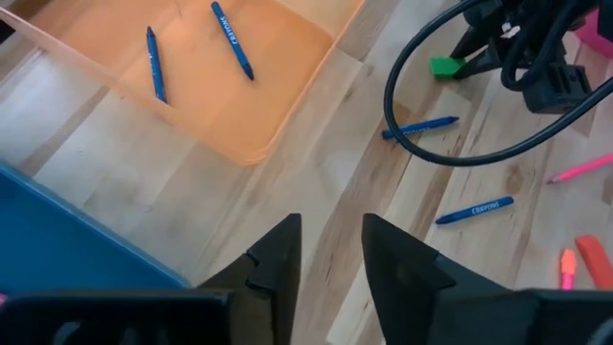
Is a small leftward camera yaw a good way to centre the blue crayon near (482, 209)? Return JSON. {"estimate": "no"}
Facing the same way as the lens, would the blue crayon be off to your right or left? Return JSON. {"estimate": "right"}
